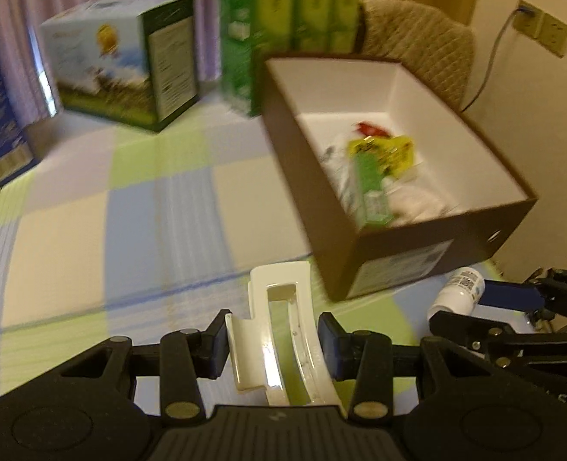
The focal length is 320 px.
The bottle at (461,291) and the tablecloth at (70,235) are 41.2 cm apart.
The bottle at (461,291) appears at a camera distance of 17.8 cm.
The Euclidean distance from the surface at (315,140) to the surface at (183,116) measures 22.7 cm.
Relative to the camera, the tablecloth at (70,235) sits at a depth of 33.9 cm.
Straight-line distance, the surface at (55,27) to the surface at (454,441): 64.7 cm.
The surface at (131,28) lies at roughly 33.4 cm from the camera.
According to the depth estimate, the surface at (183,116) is 50.7 cm from the camera.
